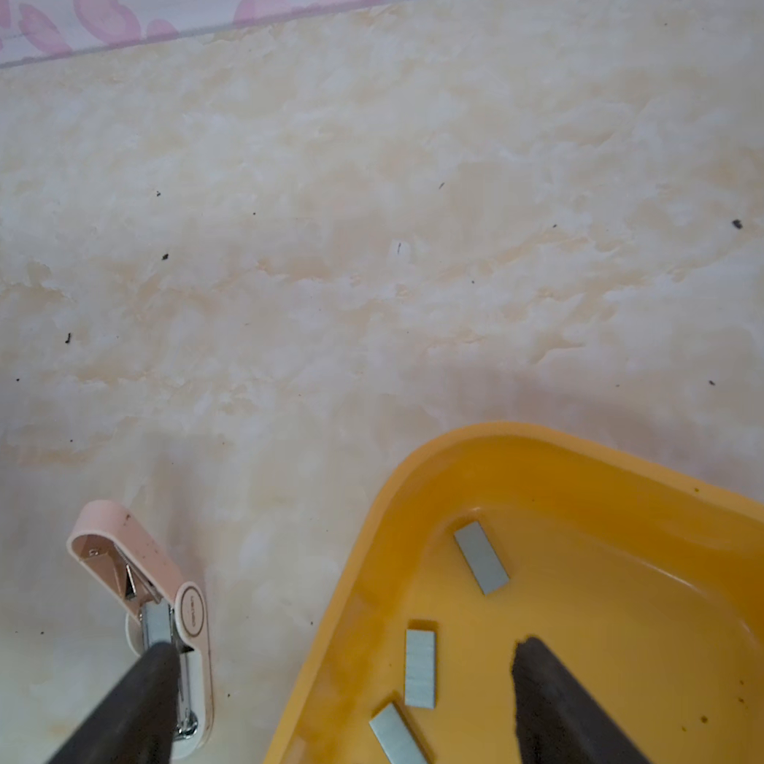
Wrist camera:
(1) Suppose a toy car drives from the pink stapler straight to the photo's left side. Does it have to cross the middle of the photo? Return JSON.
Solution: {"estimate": "no"}
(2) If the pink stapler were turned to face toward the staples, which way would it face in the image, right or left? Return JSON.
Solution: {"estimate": "right"}
